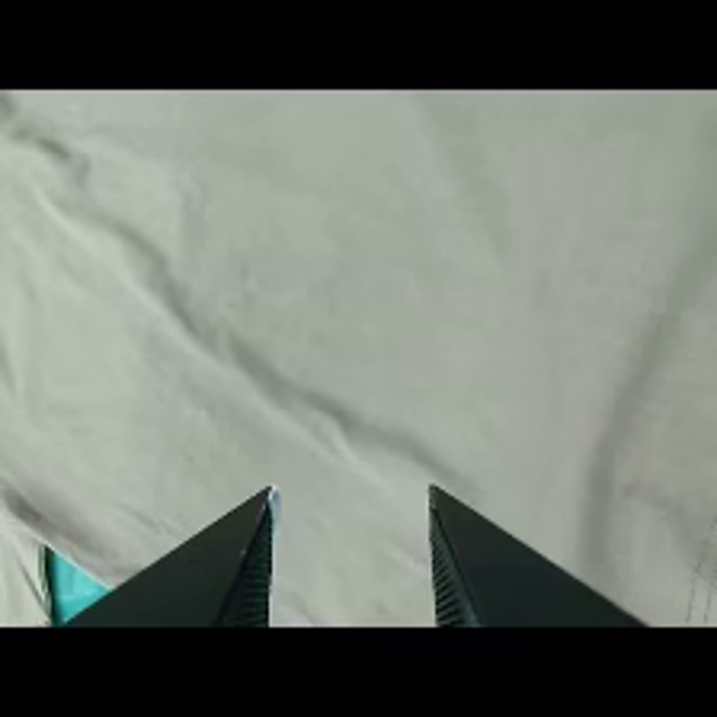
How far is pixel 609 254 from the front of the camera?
0.969 ft

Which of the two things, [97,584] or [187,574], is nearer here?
[187,574]

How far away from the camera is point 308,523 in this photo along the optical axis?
0.382 meters

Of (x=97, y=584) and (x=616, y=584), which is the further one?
(x=97, y=584)

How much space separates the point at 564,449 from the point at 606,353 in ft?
0.144

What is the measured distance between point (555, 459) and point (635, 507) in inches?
1.43

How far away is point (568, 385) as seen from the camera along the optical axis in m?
0.309

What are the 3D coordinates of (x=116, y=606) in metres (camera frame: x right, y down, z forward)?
(-0.029, 0.031, 0.109)

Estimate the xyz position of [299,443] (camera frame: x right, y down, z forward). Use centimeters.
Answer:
(-0.6, 2.3, 38.0)

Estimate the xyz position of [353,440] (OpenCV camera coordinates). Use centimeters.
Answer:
(2.1, 2.1, 36.4)

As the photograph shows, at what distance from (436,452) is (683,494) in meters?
0.103

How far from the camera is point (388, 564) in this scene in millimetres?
361

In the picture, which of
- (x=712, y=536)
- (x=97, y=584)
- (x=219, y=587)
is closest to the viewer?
(x=219, y=587)

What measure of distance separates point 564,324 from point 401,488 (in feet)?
0.353

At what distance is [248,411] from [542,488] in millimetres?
157

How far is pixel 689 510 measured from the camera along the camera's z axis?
11.44 inches

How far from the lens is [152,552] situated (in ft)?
1.447

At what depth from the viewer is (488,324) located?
32.3cm

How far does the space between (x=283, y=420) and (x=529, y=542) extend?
0.136 meters

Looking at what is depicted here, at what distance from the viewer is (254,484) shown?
398 mm

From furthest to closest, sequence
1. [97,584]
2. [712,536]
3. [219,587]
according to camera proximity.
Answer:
1. [97,584]
2. [712,536]
3. [219,587]

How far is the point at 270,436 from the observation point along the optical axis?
1.274ft
